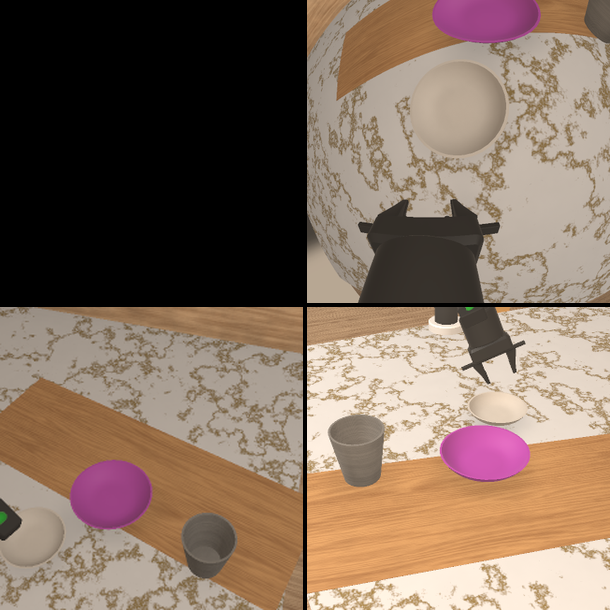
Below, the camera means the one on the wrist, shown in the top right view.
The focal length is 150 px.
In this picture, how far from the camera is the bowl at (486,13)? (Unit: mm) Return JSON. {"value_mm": 141}
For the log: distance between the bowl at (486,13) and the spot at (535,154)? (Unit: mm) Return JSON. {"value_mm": 195}
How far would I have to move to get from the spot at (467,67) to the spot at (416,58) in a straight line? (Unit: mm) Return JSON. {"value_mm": 87}
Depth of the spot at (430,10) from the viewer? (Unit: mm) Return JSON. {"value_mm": 165}
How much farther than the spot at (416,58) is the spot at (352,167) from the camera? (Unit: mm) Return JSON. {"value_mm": 48}
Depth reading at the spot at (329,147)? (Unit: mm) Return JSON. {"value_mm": 248}
